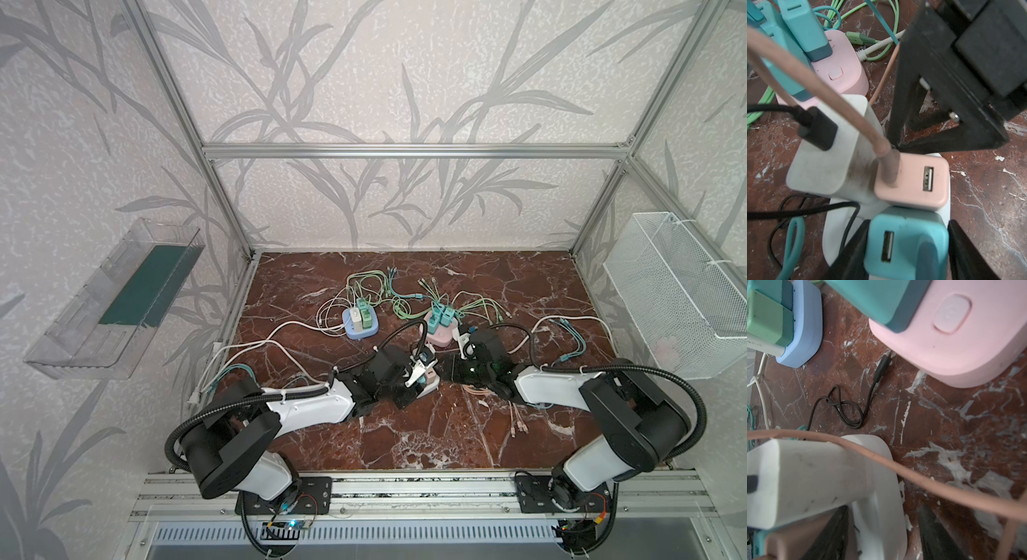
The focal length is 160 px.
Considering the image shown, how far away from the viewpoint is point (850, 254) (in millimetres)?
69

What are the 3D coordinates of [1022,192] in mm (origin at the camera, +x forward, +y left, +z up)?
(130, -129, -47)

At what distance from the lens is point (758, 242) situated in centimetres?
17.4

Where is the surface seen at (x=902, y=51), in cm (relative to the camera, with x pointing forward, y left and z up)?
(7.4, -0.8, 3.9)

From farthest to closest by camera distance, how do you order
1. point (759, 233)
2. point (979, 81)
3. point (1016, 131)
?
point (759, 233), point (1016, 131), point (979, 81)

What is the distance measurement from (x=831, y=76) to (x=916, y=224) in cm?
16.8

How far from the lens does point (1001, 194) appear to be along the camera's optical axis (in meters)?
0.13

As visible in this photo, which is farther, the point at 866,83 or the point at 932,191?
the point at 866,83

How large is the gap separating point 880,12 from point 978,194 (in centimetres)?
28.0

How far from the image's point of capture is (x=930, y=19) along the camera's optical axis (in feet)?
0.20

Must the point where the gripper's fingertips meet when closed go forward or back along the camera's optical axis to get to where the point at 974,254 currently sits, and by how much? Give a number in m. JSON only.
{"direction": "back", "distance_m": 0.032}

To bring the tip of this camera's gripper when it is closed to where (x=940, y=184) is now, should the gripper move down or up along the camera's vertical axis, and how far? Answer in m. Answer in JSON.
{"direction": "up", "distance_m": 0.029}

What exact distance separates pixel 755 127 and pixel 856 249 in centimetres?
22.0

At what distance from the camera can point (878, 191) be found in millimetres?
85

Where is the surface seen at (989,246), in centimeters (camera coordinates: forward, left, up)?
(12.4, -9.0, -8.7)

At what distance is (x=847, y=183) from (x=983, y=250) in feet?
0.43

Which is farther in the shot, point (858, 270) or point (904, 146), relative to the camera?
point (904, 146)

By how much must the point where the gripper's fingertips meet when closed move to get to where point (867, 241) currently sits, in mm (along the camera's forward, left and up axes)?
(-14, 23, 4)

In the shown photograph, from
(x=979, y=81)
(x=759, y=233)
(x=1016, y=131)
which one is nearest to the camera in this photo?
(x=979, y=81)

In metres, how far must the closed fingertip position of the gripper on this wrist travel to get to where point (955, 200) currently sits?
0.07

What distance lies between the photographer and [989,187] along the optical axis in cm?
13.9

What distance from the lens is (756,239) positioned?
6.89 inches

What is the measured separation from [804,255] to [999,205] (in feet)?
0.61

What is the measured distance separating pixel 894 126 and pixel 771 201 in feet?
0.53

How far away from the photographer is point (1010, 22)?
0.144ft

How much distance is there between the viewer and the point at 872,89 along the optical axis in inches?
8.09

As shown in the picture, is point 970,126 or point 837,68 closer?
point 970,126
